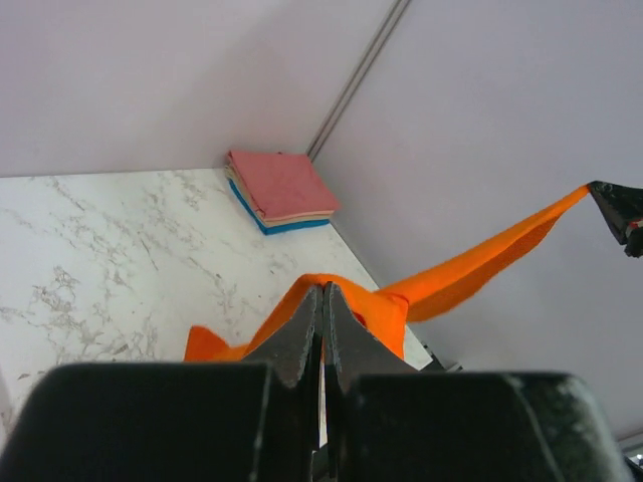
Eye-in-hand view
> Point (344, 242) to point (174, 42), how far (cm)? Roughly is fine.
around 67 centimeters
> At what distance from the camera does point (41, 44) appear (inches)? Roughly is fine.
around 23 inches
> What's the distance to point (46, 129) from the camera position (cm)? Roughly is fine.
around 70 centimeters
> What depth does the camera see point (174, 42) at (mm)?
around 710 millimeters
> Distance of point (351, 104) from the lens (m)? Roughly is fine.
around 1.10 meters
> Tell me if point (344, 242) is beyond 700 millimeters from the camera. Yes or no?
yes
